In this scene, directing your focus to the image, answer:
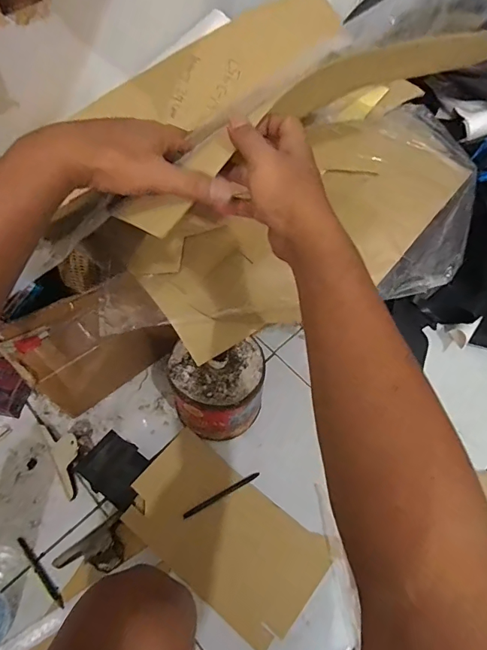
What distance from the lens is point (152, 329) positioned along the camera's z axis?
723 millimetres

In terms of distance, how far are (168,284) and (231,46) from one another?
1.579ft

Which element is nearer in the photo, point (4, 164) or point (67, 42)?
point (4, 164)

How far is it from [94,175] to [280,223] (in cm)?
14.2

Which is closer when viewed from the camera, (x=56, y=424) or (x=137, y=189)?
(x=137, y=189)

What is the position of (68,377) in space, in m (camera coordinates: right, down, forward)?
(-0.274, 0.082, 0.662)

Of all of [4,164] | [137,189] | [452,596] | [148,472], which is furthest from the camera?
[148,472]

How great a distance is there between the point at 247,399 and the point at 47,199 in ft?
1.34

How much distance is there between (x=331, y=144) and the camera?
24.79 inches

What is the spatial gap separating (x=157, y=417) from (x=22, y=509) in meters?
0.25

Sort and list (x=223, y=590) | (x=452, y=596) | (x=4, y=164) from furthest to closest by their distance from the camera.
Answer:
(x=223, y=590)
(x=4, y=164)
(x=452, y=596)

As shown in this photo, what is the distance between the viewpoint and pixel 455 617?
17.7 cm

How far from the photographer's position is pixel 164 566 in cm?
64.2

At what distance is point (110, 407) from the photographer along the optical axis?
76.4cm

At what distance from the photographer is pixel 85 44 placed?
2.164 feet

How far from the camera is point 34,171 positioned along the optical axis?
28.9 cm

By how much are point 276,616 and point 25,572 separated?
1.241 feet

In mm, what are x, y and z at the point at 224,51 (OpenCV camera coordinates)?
(-33, -472, 733)

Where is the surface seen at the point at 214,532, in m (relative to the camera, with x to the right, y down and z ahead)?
(-0.045, 0.324, 0.664)

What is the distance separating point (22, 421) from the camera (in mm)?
752

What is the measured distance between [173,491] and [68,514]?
0.17 meters

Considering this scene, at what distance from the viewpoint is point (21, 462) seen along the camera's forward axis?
71.9 centimetres

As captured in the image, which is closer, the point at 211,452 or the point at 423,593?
the point at 423,593
